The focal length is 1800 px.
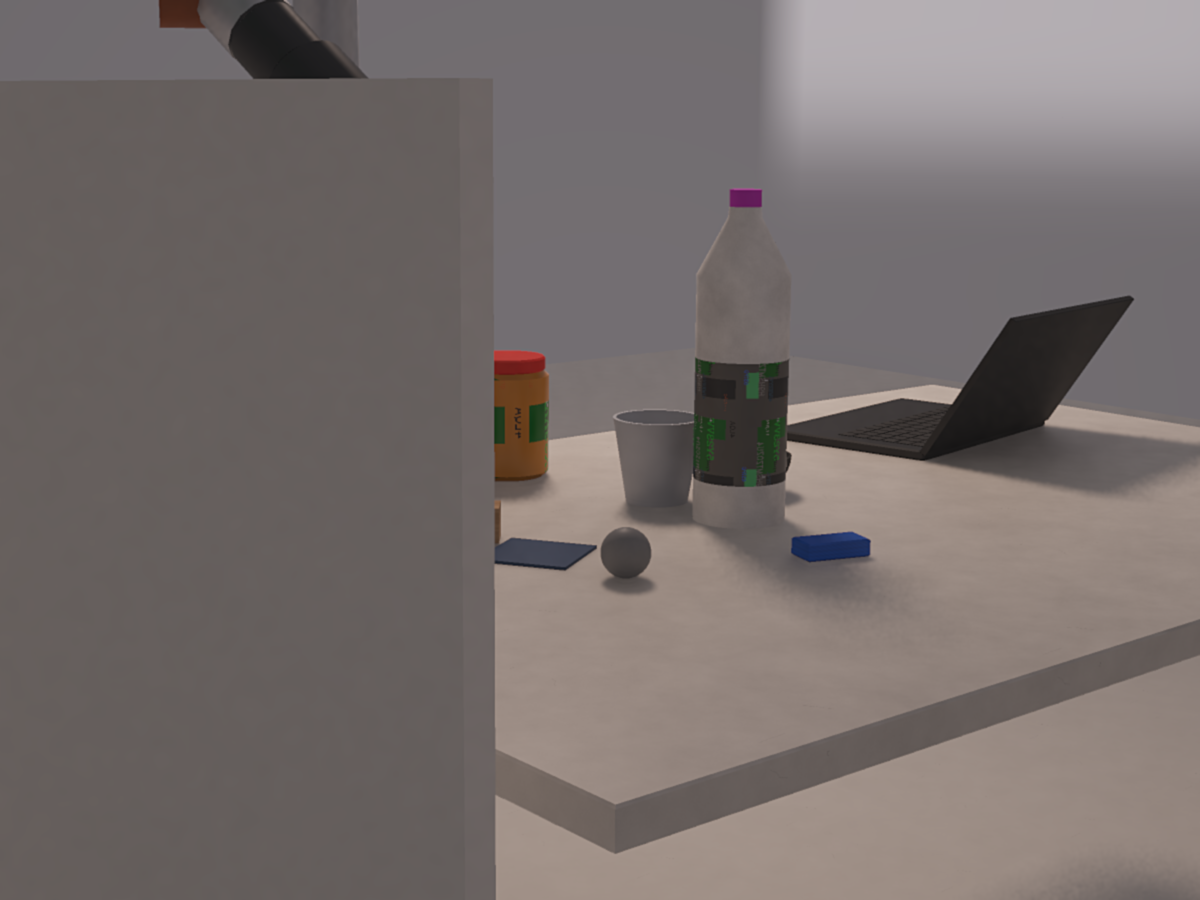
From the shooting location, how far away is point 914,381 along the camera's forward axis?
7034 millimetres

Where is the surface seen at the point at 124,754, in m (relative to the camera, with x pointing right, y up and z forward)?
(-0.332, -0.212, 1.253)

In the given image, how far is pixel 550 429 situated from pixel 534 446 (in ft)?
13.402

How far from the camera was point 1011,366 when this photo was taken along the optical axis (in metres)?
1.984

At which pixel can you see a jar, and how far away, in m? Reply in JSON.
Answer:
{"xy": [520, 416], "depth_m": 1.854}

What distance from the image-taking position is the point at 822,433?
2089 millimetres

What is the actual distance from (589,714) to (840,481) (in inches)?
30.59

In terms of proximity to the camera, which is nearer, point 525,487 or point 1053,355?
point 525,487

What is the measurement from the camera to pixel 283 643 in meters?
1.059

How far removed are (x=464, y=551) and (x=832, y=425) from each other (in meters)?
1.286

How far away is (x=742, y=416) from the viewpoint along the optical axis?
165.2cm

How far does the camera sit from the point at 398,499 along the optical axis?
0.944m

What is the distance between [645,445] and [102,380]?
65.2 cm

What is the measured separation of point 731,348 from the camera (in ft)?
5.387

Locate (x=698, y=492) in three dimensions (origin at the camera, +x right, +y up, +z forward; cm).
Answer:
(9.3, -4.0, 169.1)

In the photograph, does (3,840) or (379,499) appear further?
(3,840)

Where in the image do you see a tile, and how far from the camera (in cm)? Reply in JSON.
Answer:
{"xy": [541, 553], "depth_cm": 156.4}

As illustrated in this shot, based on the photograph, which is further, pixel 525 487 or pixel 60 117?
pixel 525 487

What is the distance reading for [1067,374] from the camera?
214.7 centimetres
